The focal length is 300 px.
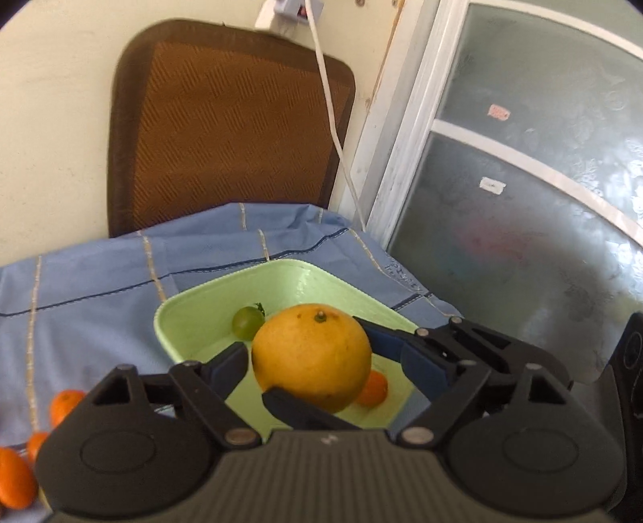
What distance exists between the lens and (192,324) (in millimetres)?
220

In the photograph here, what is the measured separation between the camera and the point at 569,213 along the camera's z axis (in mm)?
319

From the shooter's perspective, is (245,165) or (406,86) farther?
(406,86)

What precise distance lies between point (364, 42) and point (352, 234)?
353 mm

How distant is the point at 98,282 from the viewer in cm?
25.9

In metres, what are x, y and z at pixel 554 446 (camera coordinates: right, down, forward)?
(0.051, 0.038, 0.045)

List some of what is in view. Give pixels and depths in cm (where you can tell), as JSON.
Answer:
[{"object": "glass door", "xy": [523, 225]}, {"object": "large yellow-orange fruit", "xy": [312, 357], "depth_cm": 11.5}, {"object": "small orange fruit", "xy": [374, 388], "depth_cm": 20.7}, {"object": "small green tomato", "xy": [247, 321], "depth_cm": 24.6}, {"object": "light green basket", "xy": [189, 310], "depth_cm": 21.6}]

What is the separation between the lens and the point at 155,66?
22.5cm

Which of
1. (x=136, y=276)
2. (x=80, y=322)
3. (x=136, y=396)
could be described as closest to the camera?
(x=136, y=396)

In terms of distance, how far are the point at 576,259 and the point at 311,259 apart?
1.301 ft

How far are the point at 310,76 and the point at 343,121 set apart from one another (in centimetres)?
12.0

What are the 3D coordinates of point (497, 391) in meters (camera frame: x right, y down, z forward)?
(0.052, 0.035, 0.077)

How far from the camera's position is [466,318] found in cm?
48.3

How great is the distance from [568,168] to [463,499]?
0.455 meters

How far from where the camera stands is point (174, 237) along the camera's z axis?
332mm

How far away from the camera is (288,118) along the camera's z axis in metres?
0.394

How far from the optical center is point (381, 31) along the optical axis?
1.344 feet

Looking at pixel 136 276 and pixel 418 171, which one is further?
pixel 418 171
